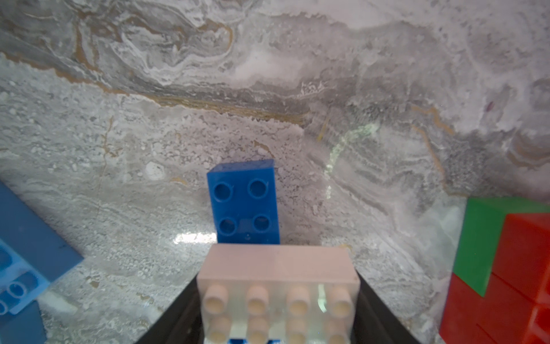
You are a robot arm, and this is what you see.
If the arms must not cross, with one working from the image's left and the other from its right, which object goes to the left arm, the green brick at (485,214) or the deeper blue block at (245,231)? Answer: The deeper blue block
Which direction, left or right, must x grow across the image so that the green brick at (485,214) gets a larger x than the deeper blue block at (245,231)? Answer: Right
